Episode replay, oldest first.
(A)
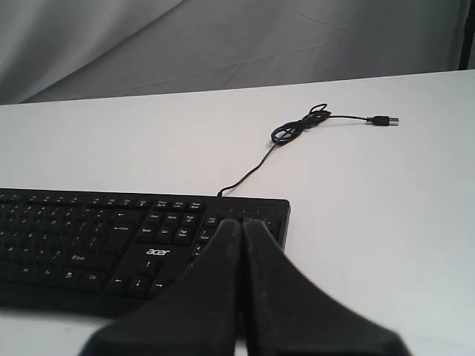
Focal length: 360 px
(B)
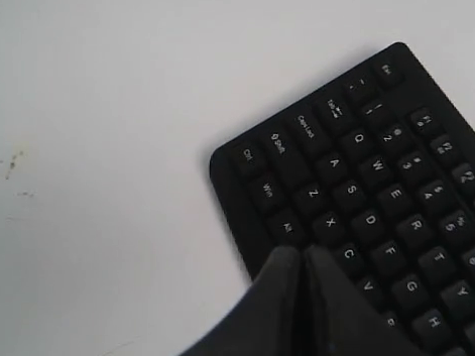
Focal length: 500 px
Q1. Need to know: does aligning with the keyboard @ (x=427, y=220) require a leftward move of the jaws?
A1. No

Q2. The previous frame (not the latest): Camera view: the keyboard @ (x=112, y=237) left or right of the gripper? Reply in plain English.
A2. Measured against the claw, the keyboard @ (x=112, y=237) lies left.

